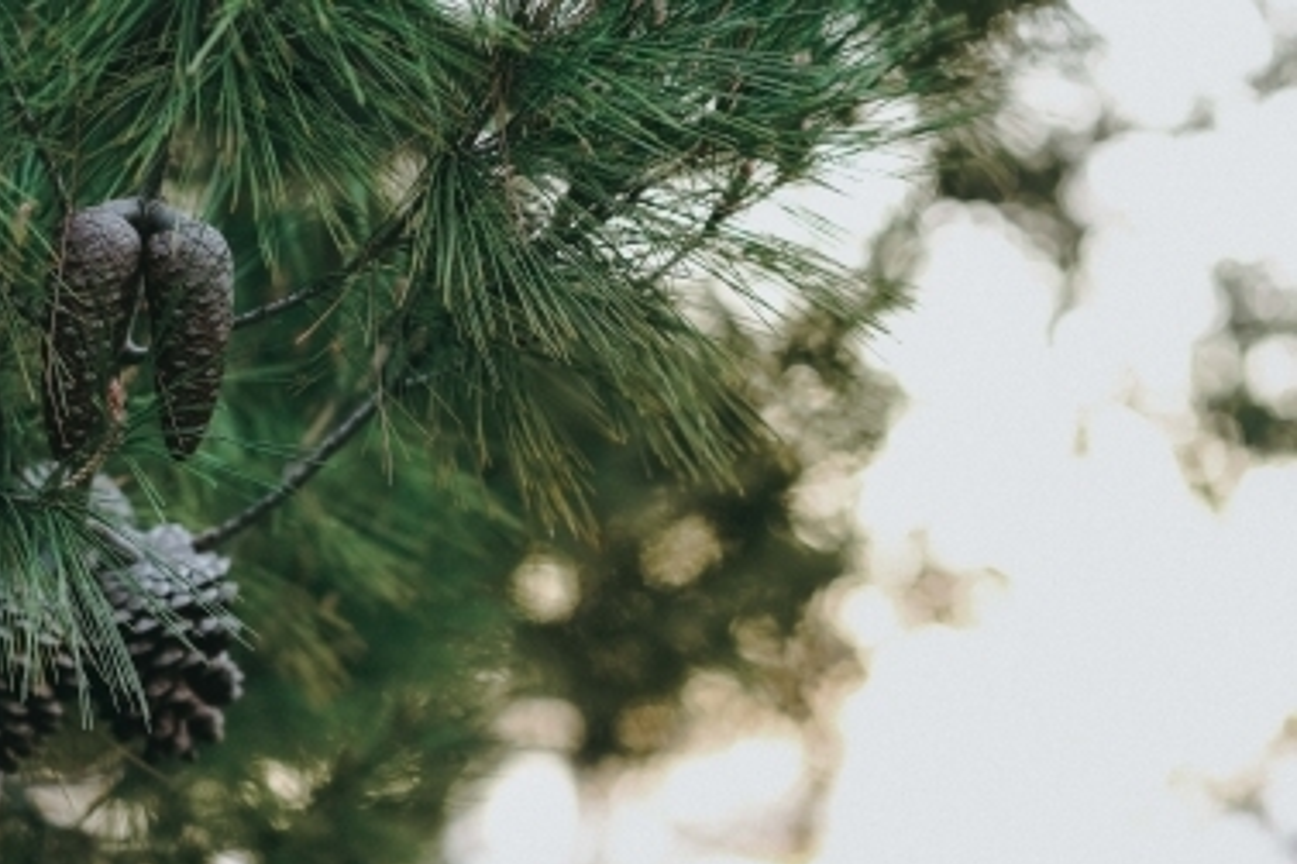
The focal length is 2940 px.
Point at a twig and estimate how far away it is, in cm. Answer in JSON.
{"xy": [307, 466], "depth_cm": 101.8}
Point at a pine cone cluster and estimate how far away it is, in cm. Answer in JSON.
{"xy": [25, 714], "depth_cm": 98.9}
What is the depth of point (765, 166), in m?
0.950
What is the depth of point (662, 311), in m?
0.947
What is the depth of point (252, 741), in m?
1.310
